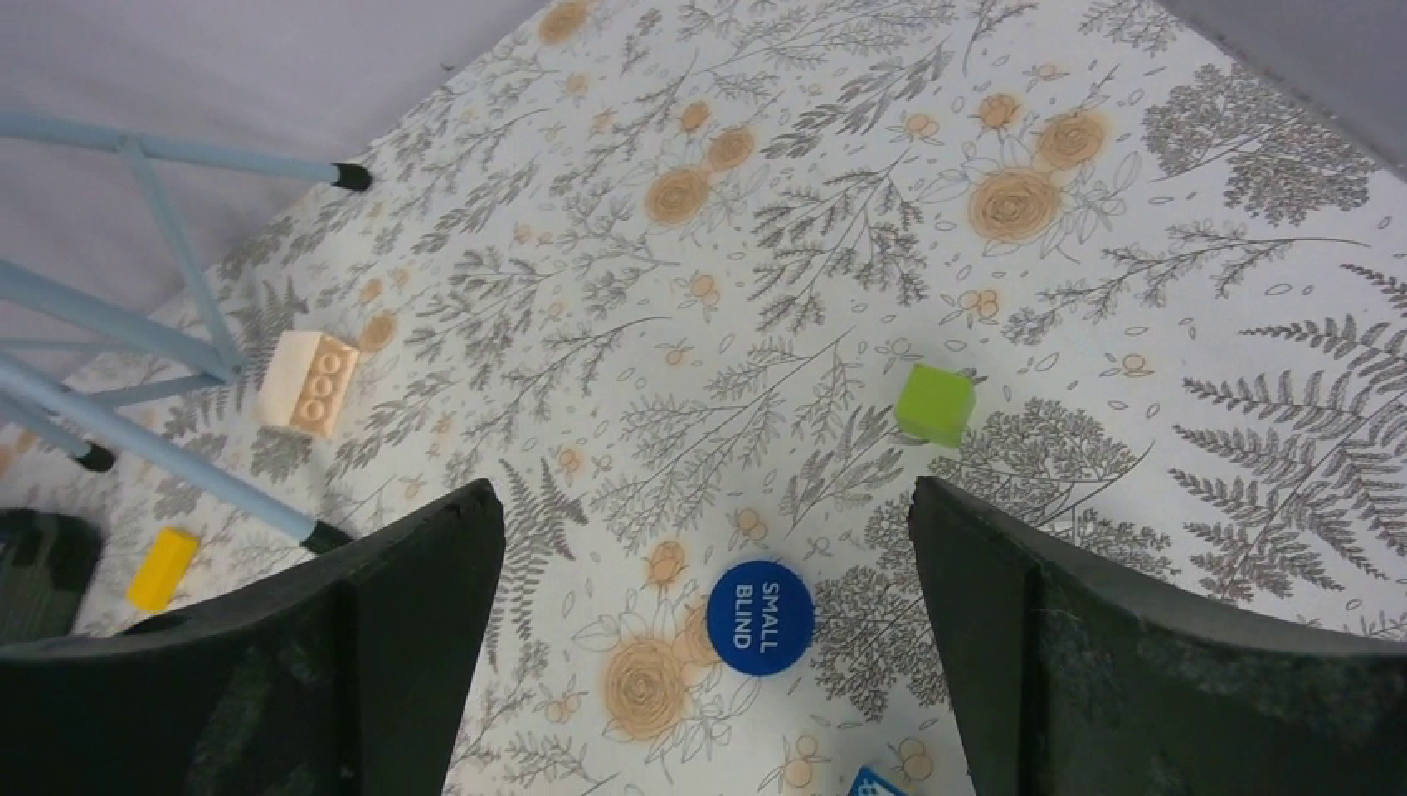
the blue round button observed depth	31.1 centimeters
the blue round button grasp width	4.8 centimeters
range to the flower-printed table cover	39.8 centimeters
distance from the blue round button at (759, 614) to the flower-printed table cover at (730, 203)	22.1 centimeters
